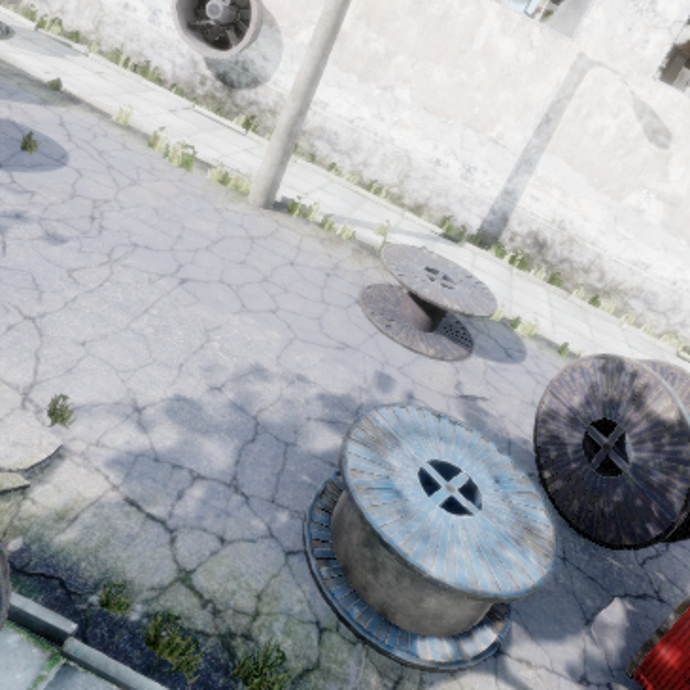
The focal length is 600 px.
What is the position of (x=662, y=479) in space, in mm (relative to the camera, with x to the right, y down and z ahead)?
(3299, 1345, 6289)

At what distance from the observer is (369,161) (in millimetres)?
14990

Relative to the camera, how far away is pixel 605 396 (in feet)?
22.6

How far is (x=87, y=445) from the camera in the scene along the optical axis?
5580 mm

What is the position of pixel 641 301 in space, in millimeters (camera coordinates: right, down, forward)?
(7500, -1138, 14661)

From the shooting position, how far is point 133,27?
15.1m

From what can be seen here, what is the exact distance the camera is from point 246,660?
4534 mm

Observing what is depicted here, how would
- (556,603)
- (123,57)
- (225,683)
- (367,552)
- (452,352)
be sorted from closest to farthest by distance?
(225,683) → (367,552) → (556,603) → (452,352) → (123,57)

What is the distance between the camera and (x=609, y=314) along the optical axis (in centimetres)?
1439

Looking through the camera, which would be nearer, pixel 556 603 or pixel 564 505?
pixel 556 603

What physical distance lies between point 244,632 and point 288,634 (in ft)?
1.08

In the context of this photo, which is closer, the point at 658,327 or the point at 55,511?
the point at 55,511

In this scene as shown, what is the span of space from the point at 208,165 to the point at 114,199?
127 inches

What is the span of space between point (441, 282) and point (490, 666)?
18.4 feet

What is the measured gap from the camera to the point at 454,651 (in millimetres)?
5286

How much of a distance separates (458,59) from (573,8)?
18949 mm

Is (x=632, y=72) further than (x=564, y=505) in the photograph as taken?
Yes

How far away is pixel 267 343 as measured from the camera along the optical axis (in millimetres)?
7873

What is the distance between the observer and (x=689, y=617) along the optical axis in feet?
15.6

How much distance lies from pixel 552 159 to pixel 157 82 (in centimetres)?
1020

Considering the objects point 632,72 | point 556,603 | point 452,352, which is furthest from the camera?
point 632,72

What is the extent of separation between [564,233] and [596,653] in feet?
35.0

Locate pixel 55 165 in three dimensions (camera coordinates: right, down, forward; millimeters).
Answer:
(-4481, -2866, 9527)
